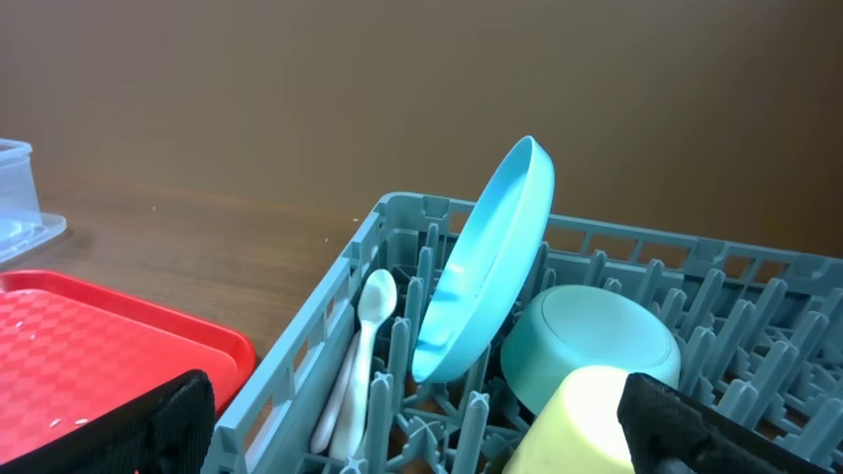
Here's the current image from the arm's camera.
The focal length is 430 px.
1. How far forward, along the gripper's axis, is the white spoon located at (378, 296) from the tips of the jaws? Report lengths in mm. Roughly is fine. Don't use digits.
two hundred thirty-eight millimetres
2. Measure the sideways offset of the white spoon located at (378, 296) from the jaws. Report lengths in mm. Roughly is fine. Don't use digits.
left by thirty-four millimetres
